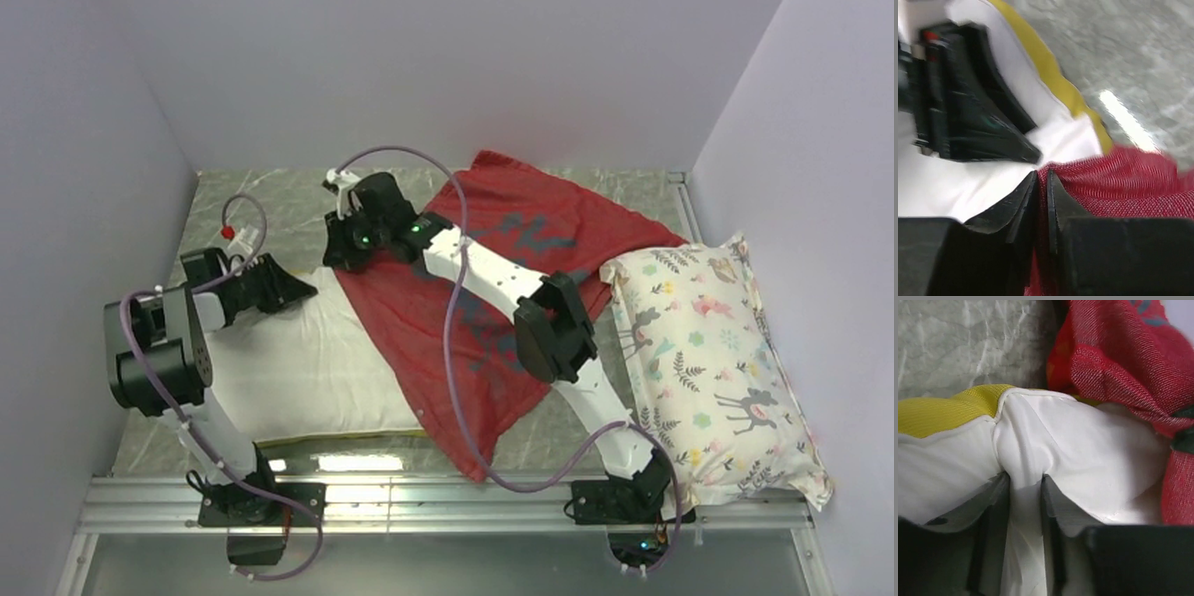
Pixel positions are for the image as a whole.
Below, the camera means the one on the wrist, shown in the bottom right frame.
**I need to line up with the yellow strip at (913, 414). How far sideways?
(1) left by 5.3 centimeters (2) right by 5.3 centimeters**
1

